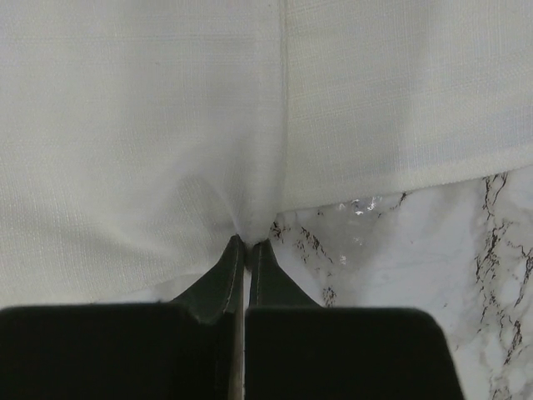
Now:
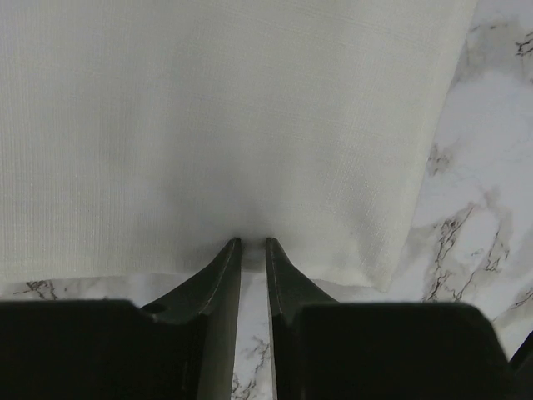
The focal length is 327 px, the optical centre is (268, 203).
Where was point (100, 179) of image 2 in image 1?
[85, 145]
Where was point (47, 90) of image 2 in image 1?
[25, 66]
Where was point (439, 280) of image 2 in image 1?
[495, 233]
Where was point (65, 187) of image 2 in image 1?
[59, 157]
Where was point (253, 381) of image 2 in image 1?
hidden
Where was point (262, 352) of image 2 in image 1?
hidden
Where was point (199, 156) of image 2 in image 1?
[167, 108]
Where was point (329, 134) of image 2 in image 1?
[298, 61]
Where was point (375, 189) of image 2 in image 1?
[371, 119]
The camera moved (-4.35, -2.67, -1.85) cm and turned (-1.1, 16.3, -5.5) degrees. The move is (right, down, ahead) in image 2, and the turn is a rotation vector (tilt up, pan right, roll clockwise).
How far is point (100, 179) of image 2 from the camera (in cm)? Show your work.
Match in image 1: (85, 145)
Lens distortion: small
With the camera's turn undone = (85, 145) rotated by (1.1, -16.3, 5.5) degrees = (-57, 97)
Disparity in x = -57 - 100 = -157 px
Pixels from centre = -57 - 268 = -325 px
Depth = (focal length * move right - pixels from centre * move ahead) / disparity = (327 * (-4.35) - (-325) * (-1.85)) / (-157) = (-1422.45 - 601.25) / (-157) = -2023.7 / (-157) = 12.9 cm
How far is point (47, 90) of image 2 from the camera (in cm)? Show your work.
Match in image 1: (25, 66)
Lens distortion: small
With the camera's turn undone = (25, 66) rotated by (1.1, -16.3, 5.5) degrees = (-146, -23)
Disparity in x = -146 - 47 = -193 px
Pixels from centre = -146 - 268 = -414 px
Depth = (focal length * move right - pixels from centre * move ahead) / disparity = (327 * (-4.35) - (-414) * (-1.85)) / (-193) = (-1422.45 - 765.9) / (-193) = -2188.35 / (-193) = 11.3 cm
